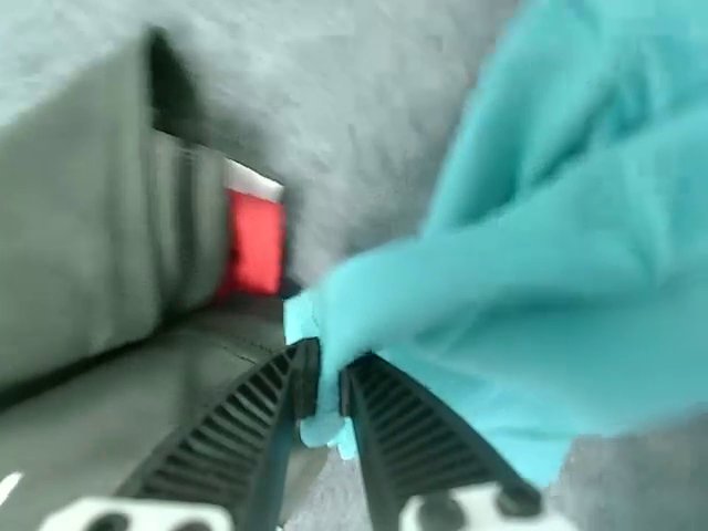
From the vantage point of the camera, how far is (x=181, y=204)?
172mm

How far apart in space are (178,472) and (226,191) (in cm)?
11.4

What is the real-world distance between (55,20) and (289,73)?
0.127m

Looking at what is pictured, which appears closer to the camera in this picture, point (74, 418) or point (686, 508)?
point (74, 418)

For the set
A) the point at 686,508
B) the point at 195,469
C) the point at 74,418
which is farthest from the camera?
the point at 686,508

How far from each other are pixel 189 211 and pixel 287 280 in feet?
0.175

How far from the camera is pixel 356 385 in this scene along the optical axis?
4.48 inches

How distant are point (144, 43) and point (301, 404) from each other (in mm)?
155

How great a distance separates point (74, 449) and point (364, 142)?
0.470 feet

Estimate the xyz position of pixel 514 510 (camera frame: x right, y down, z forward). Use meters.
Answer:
(0.024, 0.036, 0.074)

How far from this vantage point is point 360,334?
0.126m

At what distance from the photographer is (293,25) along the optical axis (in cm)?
20.5

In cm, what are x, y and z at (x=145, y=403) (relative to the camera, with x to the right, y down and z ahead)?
(-6.3, 4.2, 15.3)

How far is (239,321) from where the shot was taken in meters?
0.182

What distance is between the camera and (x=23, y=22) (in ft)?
0.804

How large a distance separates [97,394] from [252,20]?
15.7cm

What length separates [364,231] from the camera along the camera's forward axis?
20.0 centimetres

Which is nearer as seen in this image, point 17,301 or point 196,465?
point 196,465

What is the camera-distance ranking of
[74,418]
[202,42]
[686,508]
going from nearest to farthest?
[74,418]
[686,508]
[202,42]

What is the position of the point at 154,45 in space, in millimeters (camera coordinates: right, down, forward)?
(-79, -88, 200)

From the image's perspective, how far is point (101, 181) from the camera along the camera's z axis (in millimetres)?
169

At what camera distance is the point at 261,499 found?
85mm
